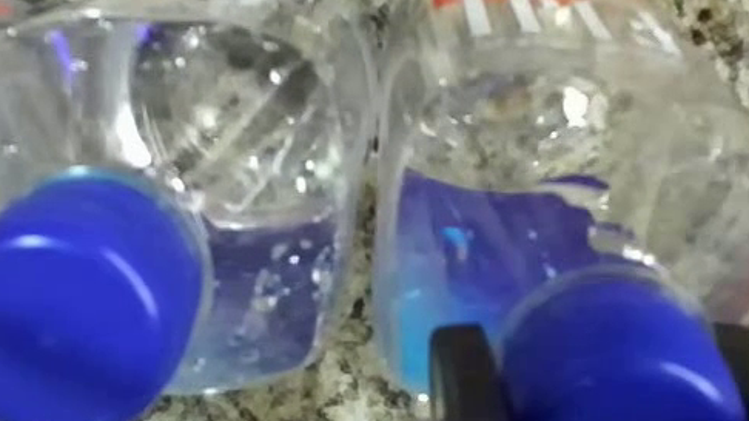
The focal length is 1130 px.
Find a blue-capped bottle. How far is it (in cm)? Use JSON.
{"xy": [147, 282], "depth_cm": 13.8}
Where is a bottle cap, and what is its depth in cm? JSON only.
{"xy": [626, 401], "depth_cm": 13.8}
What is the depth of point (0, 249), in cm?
13.5
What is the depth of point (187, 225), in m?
0.155
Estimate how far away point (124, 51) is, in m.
0.175
